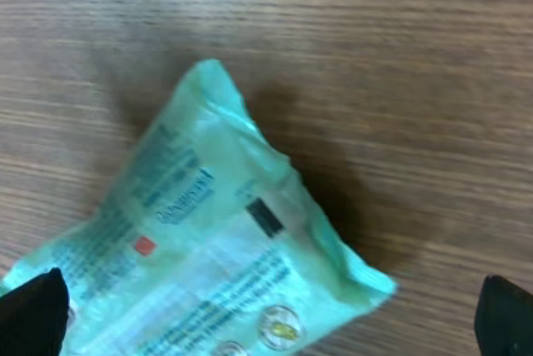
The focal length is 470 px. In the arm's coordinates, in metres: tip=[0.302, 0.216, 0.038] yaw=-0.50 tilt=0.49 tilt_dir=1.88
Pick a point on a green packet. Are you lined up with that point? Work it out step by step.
Green packet: at (215, 276)
Going straight down, the gripper lands at: (311, 251)
Error right in the picture ≈ -0.026 m
Error up in the picture ≈ -0.009 m
Picture right, in the arm's axes = (cos(yaw), sin(yaw)) = (cos(-0.50), sin(-0.50)) = (0.878, -0.479)
Picture up, in the arm's axes = (-sin(yaw), cos(yaw)) = (0.479, 0.878)
Move = error right * picture right + error up * picture up = -0.026 * (0.878, -0.479) + (-0.009) * (0.479, 0.878) = (-0.027, 0.005) m
Goal = tip + move = (0.302, 0.216) + (-0.027, 0.005) = (0.275, 0.221) m
Distance to move = sqrt((-0.027)^2 + 0.005^2) = 0.027 m
Lined up (within 0.02 m)? 0.027 >= 0.02, so no
